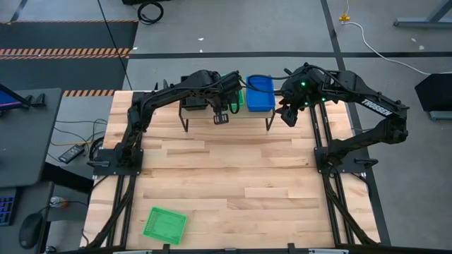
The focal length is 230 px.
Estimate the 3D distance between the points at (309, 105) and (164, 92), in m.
0.455
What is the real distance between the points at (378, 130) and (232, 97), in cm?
49.7
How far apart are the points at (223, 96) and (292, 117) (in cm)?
25.6
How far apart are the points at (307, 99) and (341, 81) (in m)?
0.114
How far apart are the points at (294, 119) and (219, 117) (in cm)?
27.7
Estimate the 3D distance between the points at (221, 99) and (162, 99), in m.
0.214
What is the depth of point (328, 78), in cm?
61.9
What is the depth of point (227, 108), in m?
0.877
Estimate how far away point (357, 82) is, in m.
0.597
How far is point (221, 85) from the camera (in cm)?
72.2
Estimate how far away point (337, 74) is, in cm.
61.8
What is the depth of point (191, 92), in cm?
69.7
